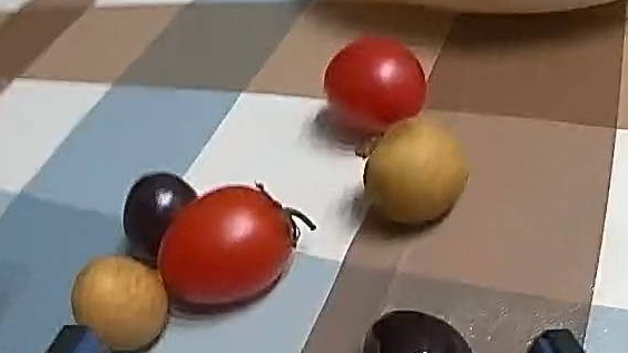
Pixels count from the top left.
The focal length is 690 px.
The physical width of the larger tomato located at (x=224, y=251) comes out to 3.1 centimetres.
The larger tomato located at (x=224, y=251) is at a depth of 16.6 centimetres.
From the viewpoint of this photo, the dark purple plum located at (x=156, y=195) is 18.8 centimetres away.
